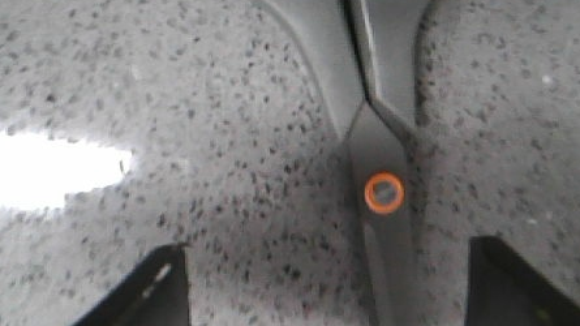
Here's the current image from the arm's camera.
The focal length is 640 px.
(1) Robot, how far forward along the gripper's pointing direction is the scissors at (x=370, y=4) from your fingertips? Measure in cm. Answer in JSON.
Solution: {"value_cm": 6.8}
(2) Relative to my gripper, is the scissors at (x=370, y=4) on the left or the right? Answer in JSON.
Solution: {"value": "right"}
